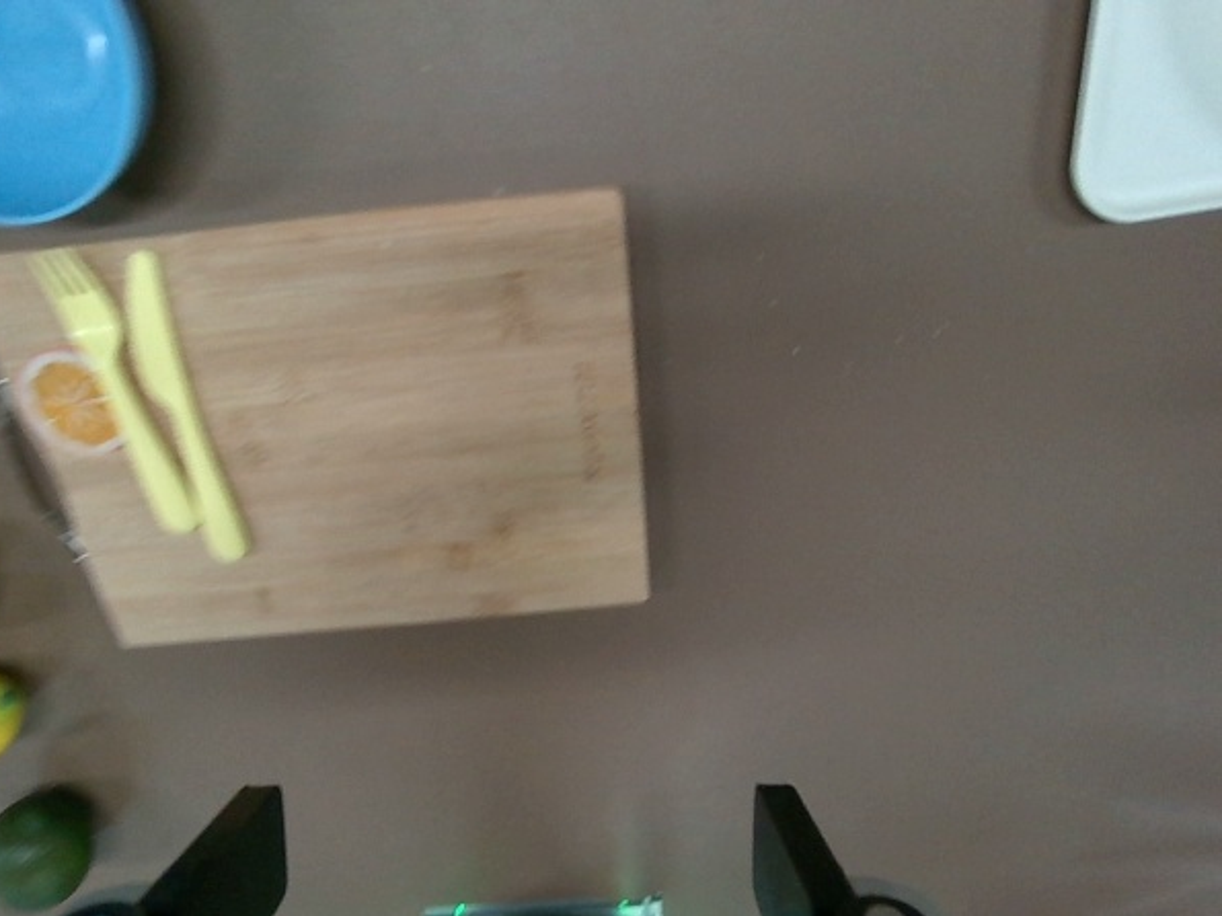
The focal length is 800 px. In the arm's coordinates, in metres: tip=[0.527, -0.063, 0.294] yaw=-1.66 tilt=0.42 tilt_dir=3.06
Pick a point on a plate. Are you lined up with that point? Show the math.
Plate: pixel (27, 91)
Spot straight below the gripper: (547, 354)
Gap right in the picture ≈ -0.228 m
Gap up in the picture ≈ 0.127 m
Picture right, in the arm's axes = (cos(yaw), sin(yaw)) = (cos(-1.66), sin(-1.66)) = (-0.089, -0.996)
Picture up, in the arm's axes = (-sin(yaw), cos(yaw)) = (0.996, -0.089)
Move = gap right · picture right + gap up · picture up = -0.228 · (-0.089, -0.996) + 0.127 · (0.996, -0.089) = (0.147, 0.216) m
New position = tip + move = (0.527, -0.063) + (0.147, 0.216) = (0.674, 0.153) m
Length of the move = √(0.147² + 0.216²) = 0.261 m
Lined up (within 0.02 m)? 0.261 ≥ 0.02, so no
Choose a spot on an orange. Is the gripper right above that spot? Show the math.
Orange: pixel (64, 401)
Spot straight below the gripper: (547, 354)
Gap right in the picture ≈ -0.255 m
Gap up in the picture ≈ -0.018 m
Picture right, in the arm's axes = (cos(yaw), sin(yaw)) = (cos(-1.66), sin(-1.66)) = (-0.089, -0.996)
Picture up, in the arm's axes = (-sin(yaw), cos(yaw)) = (0.996, -0.089)
Move = gap right · picture right + gap up · picture up = -0.255 · (-0.089, -0.996) + (-0.018) · (0.996, -0.089) = (0.005, 0.256) m
New position = tip + move = (0.527, -0.063) + (0.005, 0.256) = (0.532, 0.193) m
Length of the move = √(0.005² + 0.256²) = 0.256 m
Lined up (within 0.02 m)? 0.256 ≥ 0.02, so no
